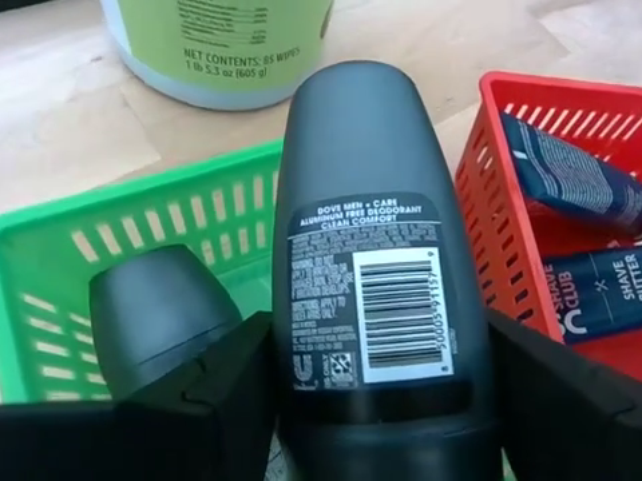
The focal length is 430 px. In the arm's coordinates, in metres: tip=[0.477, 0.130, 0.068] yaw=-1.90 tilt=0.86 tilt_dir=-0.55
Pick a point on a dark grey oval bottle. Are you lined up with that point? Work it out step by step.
Dark grey oval bottle: at (377, 254)
Spot straight below the gripper: (380, 320)
Offset right in the image ~ -0.010 m
Offset up in the image ~ 0.003 m
Image right, in the arm's axes = (cos(yaw), sin(yaw)) = (cos(-1.90), sin(-1.90)) = (-0.323, -0.946)
Image up, in the arm's axes = (-sin(yaw), cos(yaw)) = (0.946, -0.323)
Move = offset right * image right + offset up * image up = -0.010 * (-0.323, -0.946) + 0.003 * (0.946, -0.323) = (0.006, 0.008) m
Target = tip + move = (0.477, 0.130) + (0.006, 0.008) = (0.483, 0.138) m
Distance to move = sqrt(0.006**2 + 0.008**2) = 0.010 m
Lined up (within 0.02 m)? 0.010 < 0.02, so yes
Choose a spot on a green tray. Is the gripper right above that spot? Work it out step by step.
Green tray: at (31, 254)
Spot straight below the gripper: (380, 320)
Offset right in the image ~ -0.092 m
Offset up in the image ~ 0.019 m
Image right, in the arm's axes = (cos(yaw), sin(yaw)) = (cos(-1.90), sin(-1.90)) = (-0.323, -0.946)
Image up, in the arm's axes = (-sin(yaw), cos(yaw)) = (0.946, -0.323)
Move = offset right * image right + offset up * image up = -0.092 * (-0.323, -0.946) + 0.019 * (0.946, -0.323) = (0.048, 0.081) m
Target = tip + move = (0.477, 0.130) + (0.048, 0.081) = (0.525, 0.211) m
Distance to move = sqrt(0.048**2 + 0.081**2) = 0.094 m
Lined up (within 0.02 m)? 0.094 >= 0.02, so no
